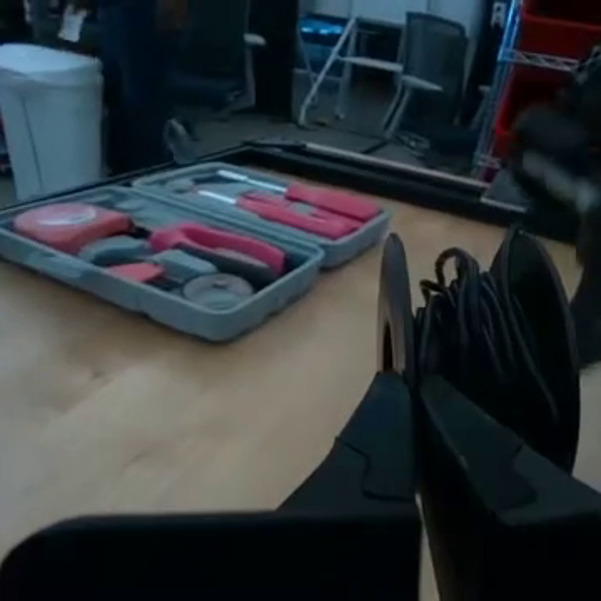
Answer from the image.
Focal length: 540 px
Teleop here — fingers closer to the puck near <219, 291> or the tool case near <341, 249>? Answer in a sentence. Of the puck near <219, 291> and the tool case near <341, 249>, the fingers are closer to the puck.
